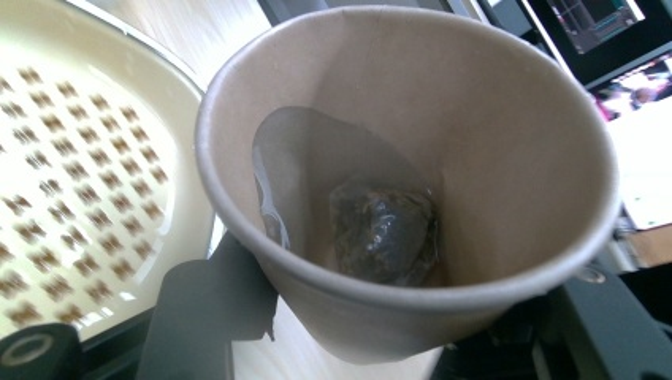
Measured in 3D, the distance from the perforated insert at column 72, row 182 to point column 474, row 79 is 0.151 metres.
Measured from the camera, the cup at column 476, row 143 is 0.094 metres away.
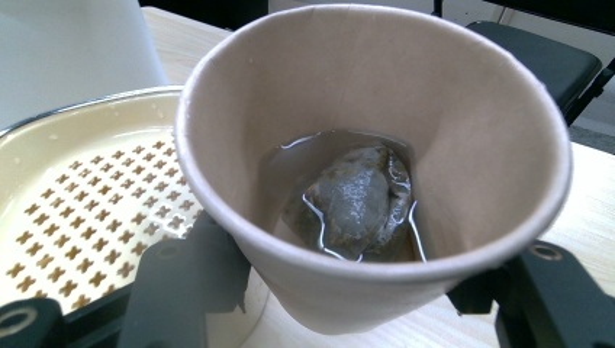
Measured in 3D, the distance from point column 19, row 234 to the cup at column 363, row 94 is 0.186 metres.
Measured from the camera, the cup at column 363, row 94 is 0.109 metres away.
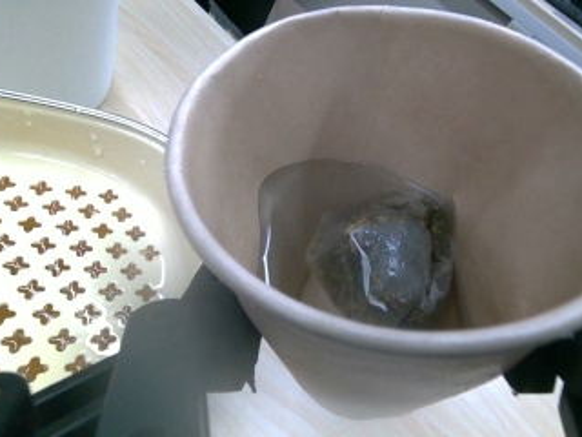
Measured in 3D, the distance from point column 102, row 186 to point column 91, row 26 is 0.164 metres.
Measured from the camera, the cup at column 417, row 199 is 0.123 metres away.
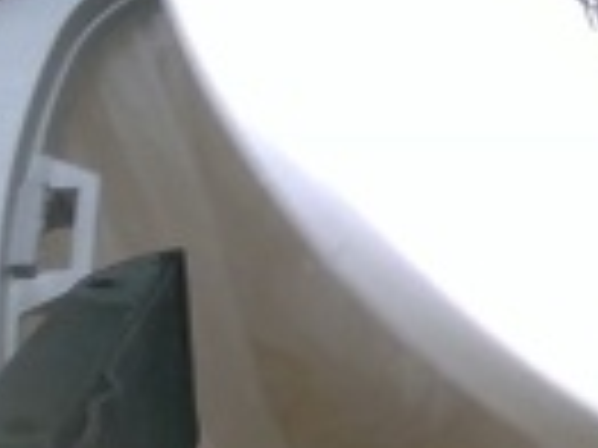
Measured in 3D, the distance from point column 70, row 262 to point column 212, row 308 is 0.097 metres.
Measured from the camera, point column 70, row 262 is 0.180 metres away.
